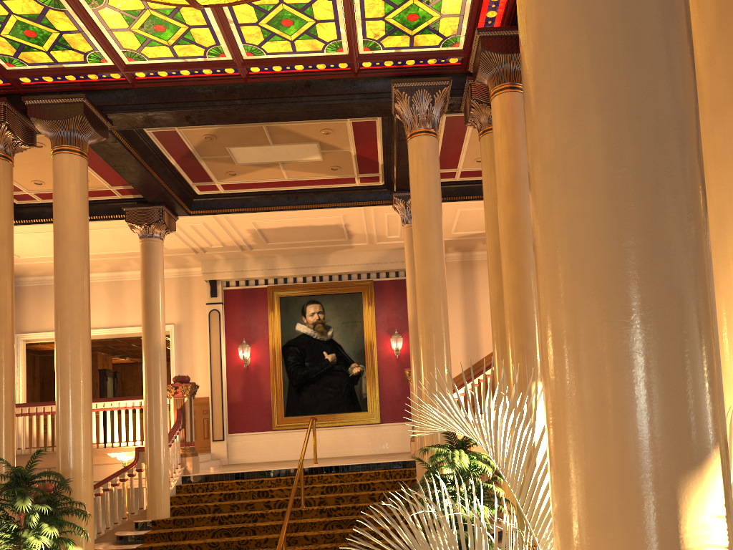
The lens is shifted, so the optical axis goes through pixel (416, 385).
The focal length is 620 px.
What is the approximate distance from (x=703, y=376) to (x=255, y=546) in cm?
873

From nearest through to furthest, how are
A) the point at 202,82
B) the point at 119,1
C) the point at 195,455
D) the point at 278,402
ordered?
the point at 119,1
the point at 202,82
the point at 195,455
the point at 278,402

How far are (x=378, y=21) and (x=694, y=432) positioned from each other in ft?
21.1

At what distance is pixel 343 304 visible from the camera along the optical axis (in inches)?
588

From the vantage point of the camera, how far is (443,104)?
7.08 metres

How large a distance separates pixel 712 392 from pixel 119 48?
23.9ft

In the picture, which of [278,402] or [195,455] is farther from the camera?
[278,402]

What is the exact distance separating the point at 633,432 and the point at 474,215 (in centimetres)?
1210

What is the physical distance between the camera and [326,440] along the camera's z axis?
579 inches

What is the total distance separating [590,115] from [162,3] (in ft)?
19.6

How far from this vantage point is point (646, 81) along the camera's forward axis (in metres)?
1.16

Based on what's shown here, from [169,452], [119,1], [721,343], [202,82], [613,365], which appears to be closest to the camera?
[613,365]

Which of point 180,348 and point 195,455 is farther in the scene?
point 180,348

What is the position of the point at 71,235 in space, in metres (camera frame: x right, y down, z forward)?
(-3.75, -1.63, 6.75)

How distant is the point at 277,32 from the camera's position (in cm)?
633

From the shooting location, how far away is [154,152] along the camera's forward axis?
28.4 feet

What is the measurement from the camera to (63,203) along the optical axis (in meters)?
6.75

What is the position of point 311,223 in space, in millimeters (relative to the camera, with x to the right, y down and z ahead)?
(-2133, -3260, 12517)

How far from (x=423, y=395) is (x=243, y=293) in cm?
940

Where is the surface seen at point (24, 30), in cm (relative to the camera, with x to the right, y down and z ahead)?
(-385, -345, 605)

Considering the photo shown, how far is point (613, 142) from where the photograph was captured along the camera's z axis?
116cm

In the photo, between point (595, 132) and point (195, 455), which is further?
point (195, 455)

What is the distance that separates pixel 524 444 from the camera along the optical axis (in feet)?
5.52
